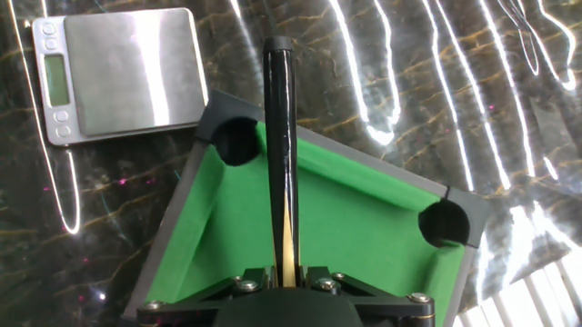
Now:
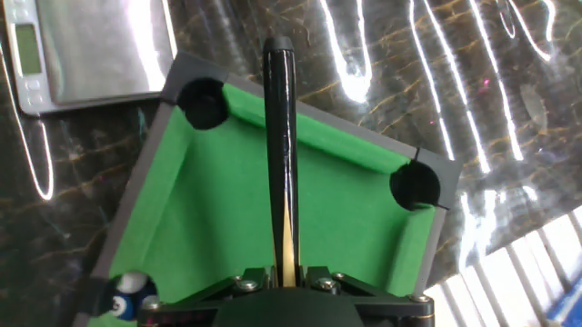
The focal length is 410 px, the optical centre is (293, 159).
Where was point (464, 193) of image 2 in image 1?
hidden
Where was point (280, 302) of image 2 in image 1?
on the gripper
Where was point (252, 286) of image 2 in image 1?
on the gripper
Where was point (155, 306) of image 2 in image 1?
on the gripper
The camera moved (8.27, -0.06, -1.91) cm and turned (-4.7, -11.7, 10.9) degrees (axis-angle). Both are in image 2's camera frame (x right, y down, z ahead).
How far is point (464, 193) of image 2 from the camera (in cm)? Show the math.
Match in image 1: hidden, so can't triangulate
Depth: about 37.6 cm
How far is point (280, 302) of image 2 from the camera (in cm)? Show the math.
Match in image 1: it moves with the camera, so can't triangulate
Depth: about 11.3 cm
